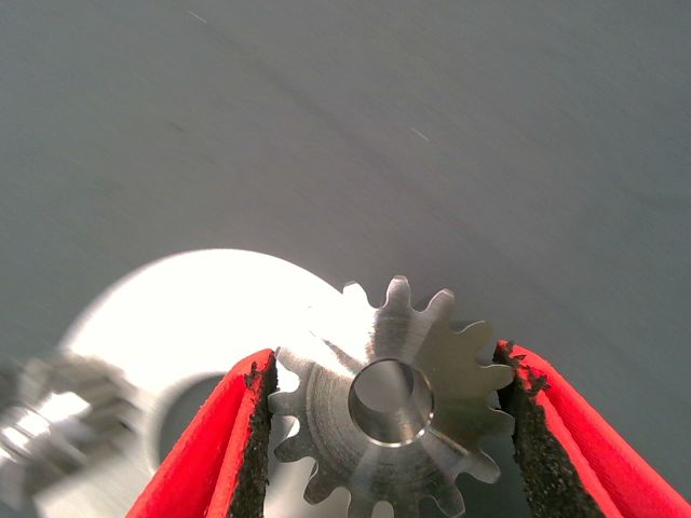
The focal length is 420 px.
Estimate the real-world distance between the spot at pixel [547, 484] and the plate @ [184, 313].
Around 0.130 m.
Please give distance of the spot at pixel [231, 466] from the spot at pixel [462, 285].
Straight line: 0.120 m.
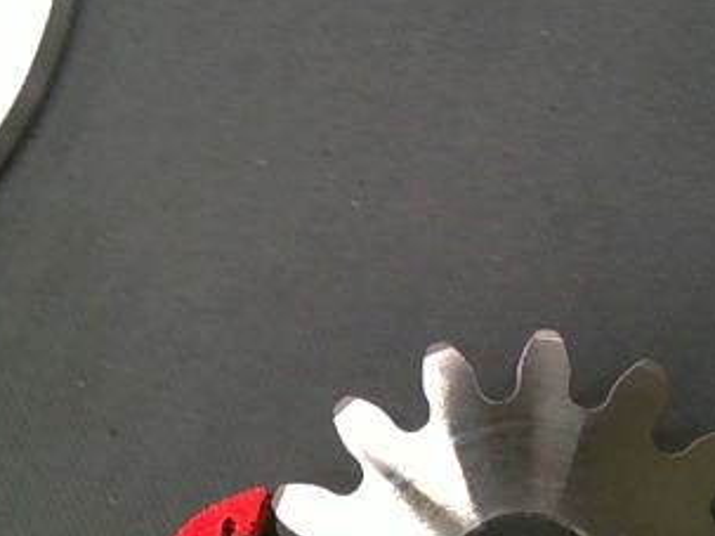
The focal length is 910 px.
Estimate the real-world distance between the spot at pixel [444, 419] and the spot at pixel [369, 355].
Around 0.058 m.
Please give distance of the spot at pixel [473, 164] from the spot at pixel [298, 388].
Straight line: 0.044 m.
